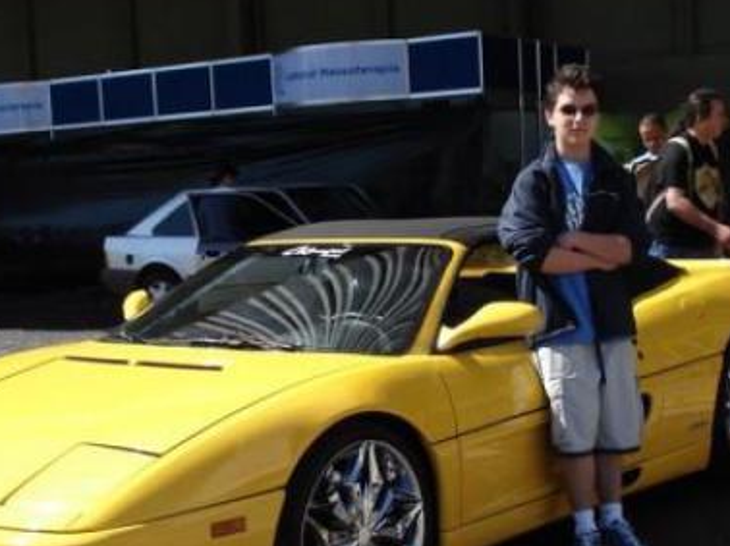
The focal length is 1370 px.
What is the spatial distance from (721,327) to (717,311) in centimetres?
7

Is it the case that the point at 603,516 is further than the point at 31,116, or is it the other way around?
the point at 31,116

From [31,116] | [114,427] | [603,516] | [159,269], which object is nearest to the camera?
[114,427]

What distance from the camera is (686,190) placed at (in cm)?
733

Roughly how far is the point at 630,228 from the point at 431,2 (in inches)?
608

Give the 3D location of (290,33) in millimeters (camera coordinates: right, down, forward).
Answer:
(-1134, -3642, 21053)

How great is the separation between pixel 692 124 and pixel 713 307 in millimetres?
2036

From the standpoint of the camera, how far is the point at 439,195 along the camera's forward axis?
15637 mm

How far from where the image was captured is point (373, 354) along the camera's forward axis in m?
4.43

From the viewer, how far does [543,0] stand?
18.8 m

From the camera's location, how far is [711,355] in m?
5.59

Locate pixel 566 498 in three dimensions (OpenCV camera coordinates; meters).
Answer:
(0.72, 0.80, 4.83)

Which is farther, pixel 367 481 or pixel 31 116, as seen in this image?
pixel 31 116

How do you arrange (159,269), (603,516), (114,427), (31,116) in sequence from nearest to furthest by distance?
(114,427)
(603,516)
(159,269)
(31,116)

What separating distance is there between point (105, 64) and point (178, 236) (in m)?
9.79

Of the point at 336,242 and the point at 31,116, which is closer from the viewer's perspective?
the point at 336,242

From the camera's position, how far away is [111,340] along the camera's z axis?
5.15 m

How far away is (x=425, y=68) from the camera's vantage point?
1519 cm

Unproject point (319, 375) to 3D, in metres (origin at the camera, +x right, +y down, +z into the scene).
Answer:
(-0.14, 0.31, 4.17)

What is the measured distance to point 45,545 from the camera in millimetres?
3441

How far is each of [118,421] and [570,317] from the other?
63.0 inches

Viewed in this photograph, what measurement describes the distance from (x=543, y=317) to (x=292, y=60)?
12.0m

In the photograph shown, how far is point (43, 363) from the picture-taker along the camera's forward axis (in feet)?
15.8
